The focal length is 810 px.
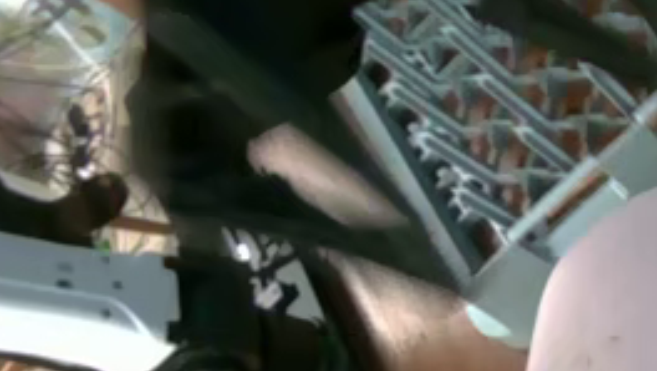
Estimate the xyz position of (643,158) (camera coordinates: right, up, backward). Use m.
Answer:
(0.171, 0.016, -0.420)

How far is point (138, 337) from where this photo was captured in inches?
19.25

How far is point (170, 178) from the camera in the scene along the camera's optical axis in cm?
19.0

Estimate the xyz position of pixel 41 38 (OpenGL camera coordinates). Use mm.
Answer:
(-815, 425, -2606)

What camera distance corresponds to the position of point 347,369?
59.2 centimetres

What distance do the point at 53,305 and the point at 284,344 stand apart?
0.166m

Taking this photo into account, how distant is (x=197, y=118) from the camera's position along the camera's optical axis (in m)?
0.188

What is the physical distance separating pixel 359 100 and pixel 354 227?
0.478 m

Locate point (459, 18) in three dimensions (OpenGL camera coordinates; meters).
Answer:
(0.105, 0.133, -0.643)

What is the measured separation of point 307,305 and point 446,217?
0.136 metres

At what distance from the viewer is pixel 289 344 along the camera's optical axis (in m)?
0.579

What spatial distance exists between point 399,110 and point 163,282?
9.24 inches

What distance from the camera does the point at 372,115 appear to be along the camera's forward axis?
63.6cm

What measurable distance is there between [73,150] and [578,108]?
2321mm

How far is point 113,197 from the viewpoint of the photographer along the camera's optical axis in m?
2.019

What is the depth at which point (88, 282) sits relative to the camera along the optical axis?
0.481 metres

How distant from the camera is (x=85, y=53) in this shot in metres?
2.669

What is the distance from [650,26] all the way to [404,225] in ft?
0.323
